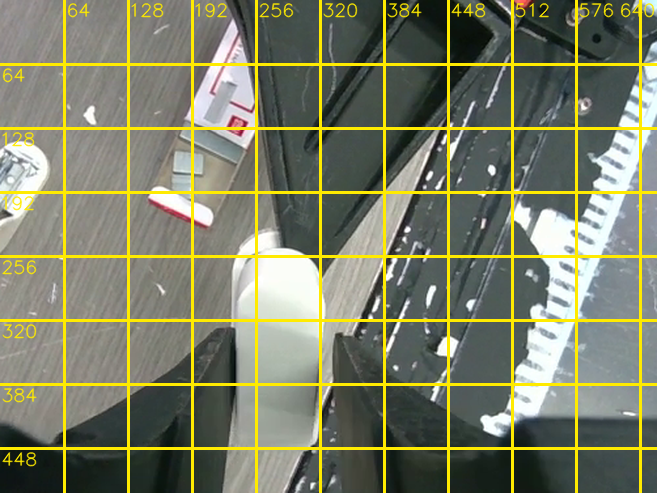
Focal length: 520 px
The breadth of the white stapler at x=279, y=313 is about 0.022 meters.
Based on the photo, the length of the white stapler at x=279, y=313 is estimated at 0.062 meters.
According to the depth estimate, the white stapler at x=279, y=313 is 0.127 meters from the camera.
